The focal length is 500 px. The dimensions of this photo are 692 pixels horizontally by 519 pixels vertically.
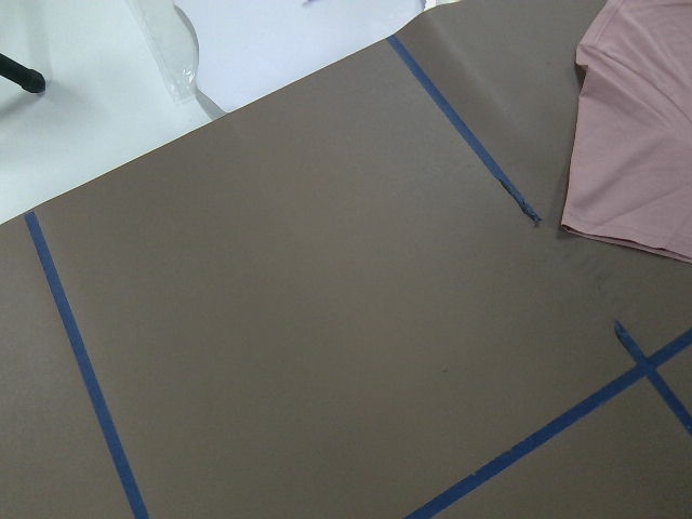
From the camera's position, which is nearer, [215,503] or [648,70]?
[215,503]

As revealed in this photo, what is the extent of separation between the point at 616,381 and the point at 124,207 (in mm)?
460

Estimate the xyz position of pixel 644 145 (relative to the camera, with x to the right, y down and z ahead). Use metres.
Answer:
(0.287, -0.113, 0.483)

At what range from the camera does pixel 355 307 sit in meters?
0.436

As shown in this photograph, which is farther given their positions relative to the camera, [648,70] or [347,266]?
[648,70]

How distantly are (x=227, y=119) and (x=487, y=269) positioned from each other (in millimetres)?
293

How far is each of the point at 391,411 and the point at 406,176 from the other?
21.6cm

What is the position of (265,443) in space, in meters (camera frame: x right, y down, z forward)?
(-0.064, 0.144, 0.400)

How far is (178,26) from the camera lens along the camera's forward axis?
67.9 cm

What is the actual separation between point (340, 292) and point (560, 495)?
0.234m

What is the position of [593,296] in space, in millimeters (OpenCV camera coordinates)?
(213, 30, 434)

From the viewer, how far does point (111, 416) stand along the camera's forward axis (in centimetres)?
41.0

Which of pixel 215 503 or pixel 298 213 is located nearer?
pixel 215 503

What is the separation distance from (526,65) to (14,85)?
0.636 metres

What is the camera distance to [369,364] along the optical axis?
419 mm

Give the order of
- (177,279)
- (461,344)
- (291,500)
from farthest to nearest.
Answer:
(177,279)
(461,344)
(291,500)

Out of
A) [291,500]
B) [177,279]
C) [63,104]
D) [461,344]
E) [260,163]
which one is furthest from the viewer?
[63,104]

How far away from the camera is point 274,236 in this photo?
1.515 ft

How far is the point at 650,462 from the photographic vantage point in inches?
15.24

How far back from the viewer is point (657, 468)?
385mm

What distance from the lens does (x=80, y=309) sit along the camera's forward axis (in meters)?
0.442

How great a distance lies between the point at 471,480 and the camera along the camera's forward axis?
0.386 metres

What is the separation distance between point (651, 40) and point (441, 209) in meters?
0.302
